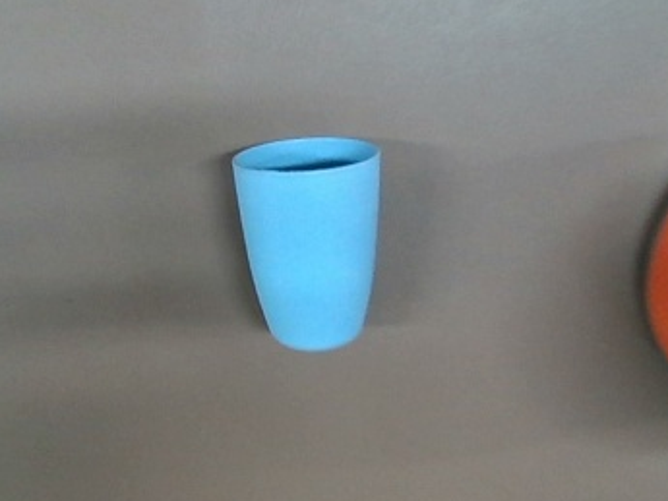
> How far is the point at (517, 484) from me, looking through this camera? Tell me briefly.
It's 19.7 in away.
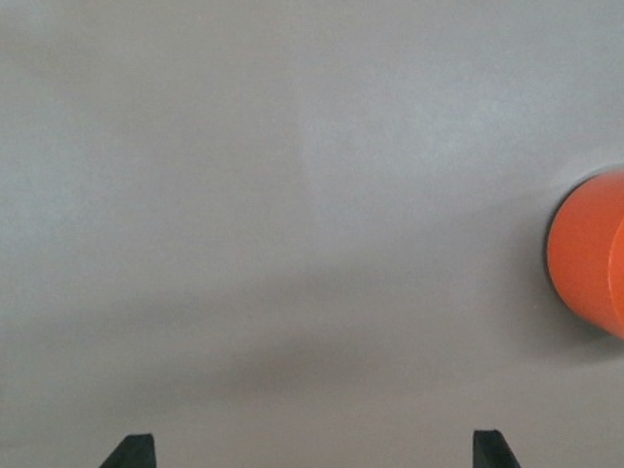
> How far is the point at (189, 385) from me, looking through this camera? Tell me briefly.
It's 26.5 in away.
